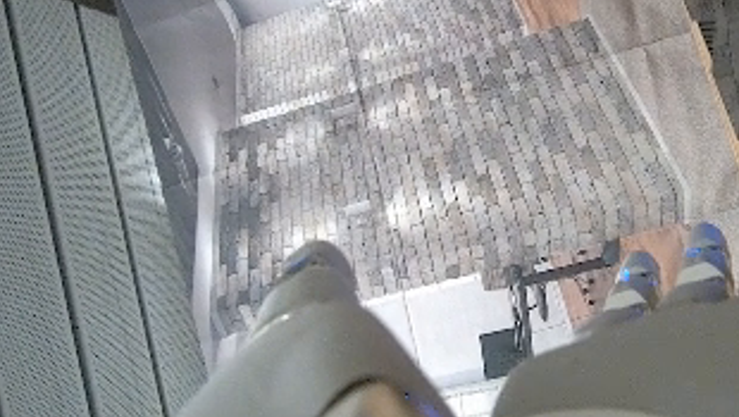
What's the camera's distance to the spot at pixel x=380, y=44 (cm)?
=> 78.2 centimetres.
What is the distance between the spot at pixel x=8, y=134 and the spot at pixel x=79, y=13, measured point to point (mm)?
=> 467 millimetres.
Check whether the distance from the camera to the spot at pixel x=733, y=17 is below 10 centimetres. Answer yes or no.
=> No.
